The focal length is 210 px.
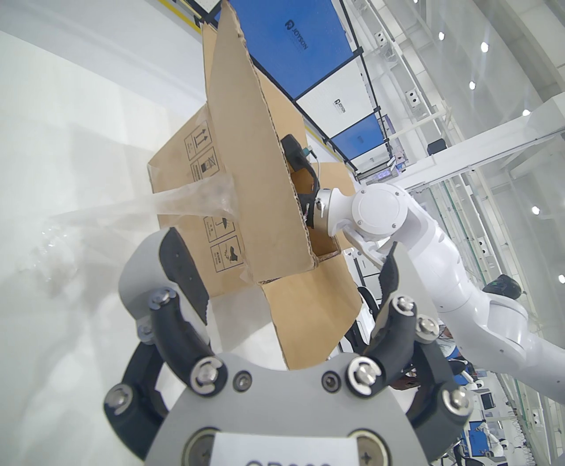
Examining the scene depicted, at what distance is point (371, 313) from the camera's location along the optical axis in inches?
75.75

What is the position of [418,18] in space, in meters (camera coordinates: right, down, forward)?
(4.366, -7.213, 6.340)

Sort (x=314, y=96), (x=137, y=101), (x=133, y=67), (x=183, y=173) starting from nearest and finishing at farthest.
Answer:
(x=183, y=173) < (x=137, y=101) < (x=133, y=67) < (x=314, y=96)

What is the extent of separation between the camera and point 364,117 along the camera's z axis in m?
3.74

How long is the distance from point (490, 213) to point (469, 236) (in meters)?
1.14

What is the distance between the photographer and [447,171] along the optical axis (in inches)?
234.30

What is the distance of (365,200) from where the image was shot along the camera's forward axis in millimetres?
295

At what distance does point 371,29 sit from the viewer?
6244 millimetres

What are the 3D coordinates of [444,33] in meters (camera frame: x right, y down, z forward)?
(5.199, -6.656, 6.256)

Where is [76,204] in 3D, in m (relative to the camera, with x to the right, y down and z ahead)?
(-0.259, -0.035, 0.243)

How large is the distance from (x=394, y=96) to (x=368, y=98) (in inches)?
191.92

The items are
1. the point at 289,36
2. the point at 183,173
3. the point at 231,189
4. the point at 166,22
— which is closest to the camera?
the point at 231,189

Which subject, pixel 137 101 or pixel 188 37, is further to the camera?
pixel 188 37

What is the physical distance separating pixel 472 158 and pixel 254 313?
764.9 centimetres

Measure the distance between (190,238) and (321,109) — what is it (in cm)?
364.1

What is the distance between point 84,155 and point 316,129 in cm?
401.6

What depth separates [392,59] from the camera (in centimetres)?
651.9

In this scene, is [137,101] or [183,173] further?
[137,101]

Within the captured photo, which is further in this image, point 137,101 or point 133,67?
point 133,67

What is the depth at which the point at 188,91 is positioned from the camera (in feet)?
4.48

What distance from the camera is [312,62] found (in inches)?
96.14

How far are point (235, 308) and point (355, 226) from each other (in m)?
0.26

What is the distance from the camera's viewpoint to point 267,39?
6.741ft
